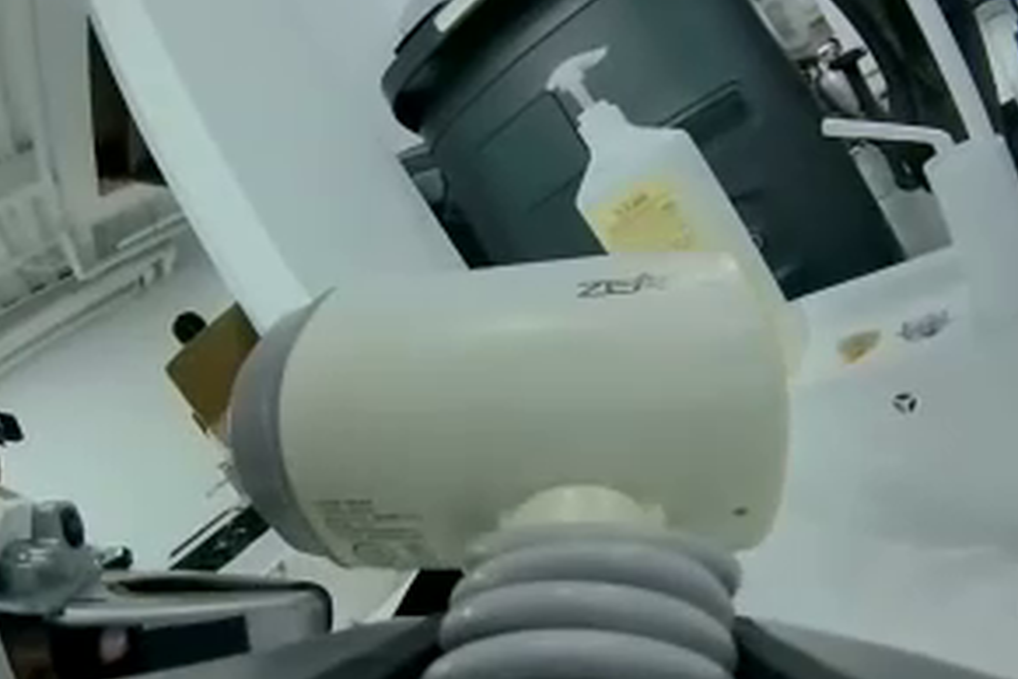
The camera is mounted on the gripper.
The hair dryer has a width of 51 mm.
